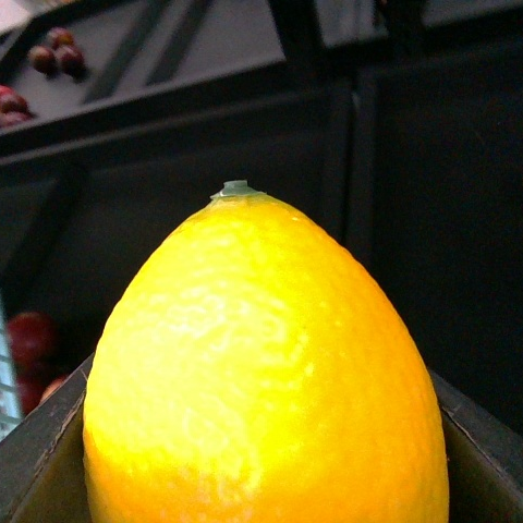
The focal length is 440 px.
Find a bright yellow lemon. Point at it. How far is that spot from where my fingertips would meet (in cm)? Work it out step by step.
Where the fingertips would meet: at (251, 364), depth ~ 10.0 cm
Bright yellow lemon: at (265, 369), depth ~ 6.1 cm
Ahead = object depth - fingertip depth = 6.1 - 10.0 = -3.9 cm
Right of the fingertips ~ -0.1 cm
Down from the fingertips ~ -0.8 cm
Distance = sqrt(ahead**2 + right**2 + down**2) = sqrt((-3.9)**2 + (-0.1)**2 + (-0.8)**2) = 4.0 cm
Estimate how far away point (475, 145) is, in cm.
56.9
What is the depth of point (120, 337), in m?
0.072
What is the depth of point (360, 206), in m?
0.531
